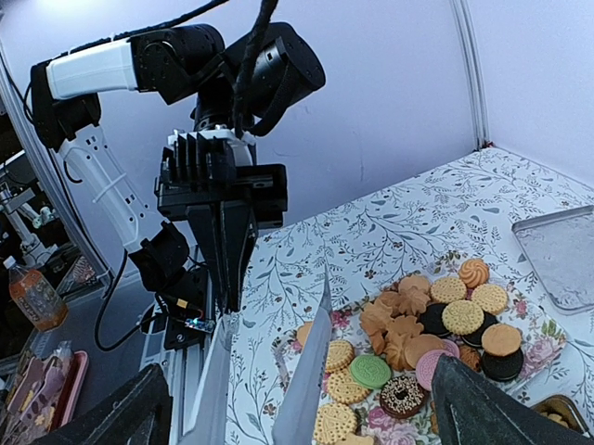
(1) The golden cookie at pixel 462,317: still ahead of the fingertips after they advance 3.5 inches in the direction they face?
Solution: yes
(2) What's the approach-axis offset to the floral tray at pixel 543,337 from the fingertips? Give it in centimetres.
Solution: around 11.4 centimetres
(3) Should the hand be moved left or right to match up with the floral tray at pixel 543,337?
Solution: right
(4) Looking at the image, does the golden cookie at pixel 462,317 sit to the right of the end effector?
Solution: yes
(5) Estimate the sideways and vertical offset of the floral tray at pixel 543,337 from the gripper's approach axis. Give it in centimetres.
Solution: right: 26.5 centimetres, down: 13.7 centimetres
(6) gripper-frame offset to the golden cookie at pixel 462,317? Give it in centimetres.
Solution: right: 17.9 centimetres, down: 13.7 centimetres, forward: 16.6 centimetres
